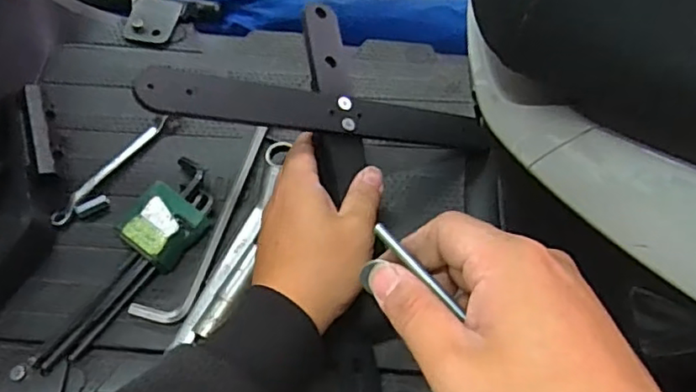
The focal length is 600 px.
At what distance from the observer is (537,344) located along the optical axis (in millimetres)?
217

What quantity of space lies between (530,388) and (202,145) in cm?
38.5

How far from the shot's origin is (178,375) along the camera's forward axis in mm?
306

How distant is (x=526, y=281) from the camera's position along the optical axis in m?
0.232

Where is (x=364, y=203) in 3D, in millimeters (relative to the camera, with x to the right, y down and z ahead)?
(11, 5, 393)

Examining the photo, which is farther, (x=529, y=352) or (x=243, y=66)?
(x=243, y=66)

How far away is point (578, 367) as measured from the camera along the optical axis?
213 mm

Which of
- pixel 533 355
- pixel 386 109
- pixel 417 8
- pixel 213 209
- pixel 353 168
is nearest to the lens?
pixel 533 355

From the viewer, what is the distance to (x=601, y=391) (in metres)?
0.211

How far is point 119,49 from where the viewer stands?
0.583 metres

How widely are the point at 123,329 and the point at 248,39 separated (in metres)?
0.299

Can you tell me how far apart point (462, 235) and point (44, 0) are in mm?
491

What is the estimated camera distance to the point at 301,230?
0.367m

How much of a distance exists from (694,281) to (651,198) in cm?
8.3

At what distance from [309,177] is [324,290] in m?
0.080

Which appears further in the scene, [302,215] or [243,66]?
[243,66]

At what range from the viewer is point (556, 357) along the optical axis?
0.214m

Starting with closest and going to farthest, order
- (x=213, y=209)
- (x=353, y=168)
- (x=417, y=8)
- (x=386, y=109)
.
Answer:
(x=353, y=168)
(x=213, y=209)
(x=386, y=109)
(x=417, y=8)

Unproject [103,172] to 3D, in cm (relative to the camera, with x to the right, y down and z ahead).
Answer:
(-20.5, -1.9, 50.4)

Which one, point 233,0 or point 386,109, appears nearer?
point 386,109

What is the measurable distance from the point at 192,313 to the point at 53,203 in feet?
0.500

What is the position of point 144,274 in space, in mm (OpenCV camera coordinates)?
(-155, 60, 456)

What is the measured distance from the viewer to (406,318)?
261 millimetres
